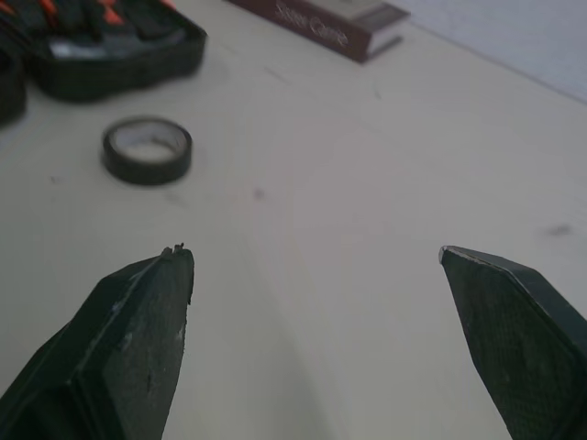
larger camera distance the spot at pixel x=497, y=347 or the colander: Not found
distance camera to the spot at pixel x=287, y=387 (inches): 6
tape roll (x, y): x=148, y=151
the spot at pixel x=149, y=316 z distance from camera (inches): 3
